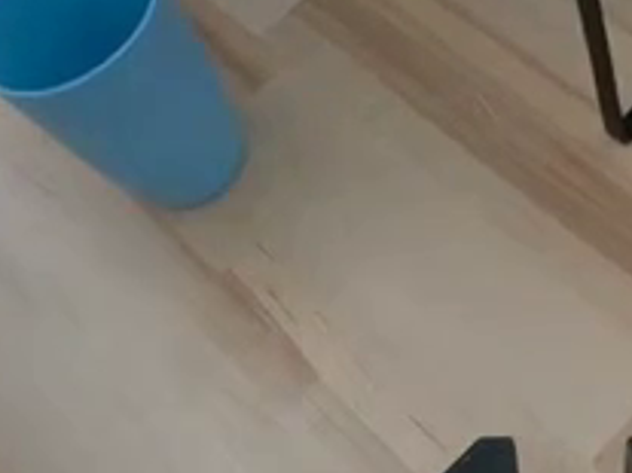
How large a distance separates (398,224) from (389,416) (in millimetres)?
86

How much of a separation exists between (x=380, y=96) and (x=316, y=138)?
0.035 meters

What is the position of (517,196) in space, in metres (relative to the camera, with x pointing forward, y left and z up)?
(0.410, -0.085, 0.017)

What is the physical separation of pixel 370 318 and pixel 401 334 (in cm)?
1.6

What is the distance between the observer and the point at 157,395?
42.7 centimetres

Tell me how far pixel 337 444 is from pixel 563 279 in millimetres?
109

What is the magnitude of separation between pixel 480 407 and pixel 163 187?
173mm

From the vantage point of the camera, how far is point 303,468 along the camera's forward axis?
1.265 ft

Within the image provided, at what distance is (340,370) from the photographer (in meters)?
0.400

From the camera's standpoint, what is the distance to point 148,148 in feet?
1.398

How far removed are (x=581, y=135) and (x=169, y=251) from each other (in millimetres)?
189

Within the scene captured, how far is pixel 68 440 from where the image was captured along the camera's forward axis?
17.00 inches

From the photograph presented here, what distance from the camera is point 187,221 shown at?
469 mm

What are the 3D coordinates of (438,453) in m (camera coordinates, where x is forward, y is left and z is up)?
(0.367, -0.046, -0.081)

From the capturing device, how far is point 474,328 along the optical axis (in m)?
0.387

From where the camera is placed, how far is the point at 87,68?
45.8 cm

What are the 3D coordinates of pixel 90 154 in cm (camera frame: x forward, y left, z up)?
(42.7, 8.8, 3.2)

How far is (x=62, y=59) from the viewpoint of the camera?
44.8cm
